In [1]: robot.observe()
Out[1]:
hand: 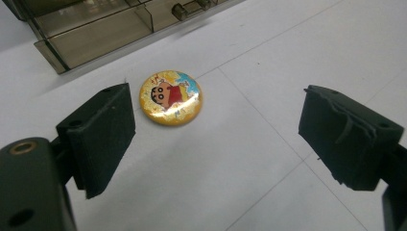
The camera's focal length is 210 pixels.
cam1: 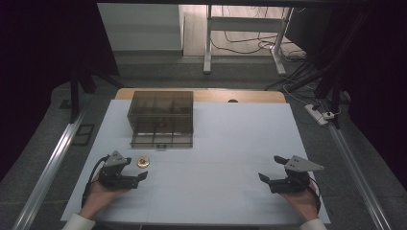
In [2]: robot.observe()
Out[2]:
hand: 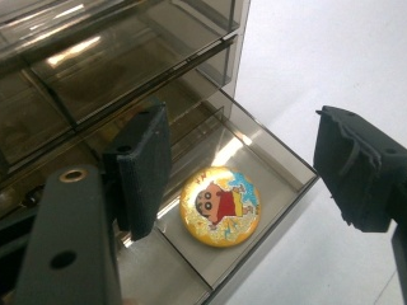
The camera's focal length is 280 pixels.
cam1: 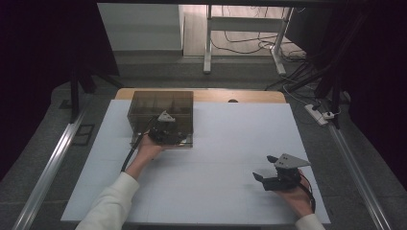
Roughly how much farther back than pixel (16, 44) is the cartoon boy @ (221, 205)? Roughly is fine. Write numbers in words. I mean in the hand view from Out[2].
seventy-eight millimetres
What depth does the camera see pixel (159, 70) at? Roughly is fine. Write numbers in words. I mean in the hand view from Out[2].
one hundred two millimetres
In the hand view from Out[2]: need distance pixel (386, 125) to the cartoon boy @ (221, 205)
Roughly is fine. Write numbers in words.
one hundred thirty-three millimetres
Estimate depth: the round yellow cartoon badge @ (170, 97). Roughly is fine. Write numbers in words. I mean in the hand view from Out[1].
one hundred forty-two millimetres
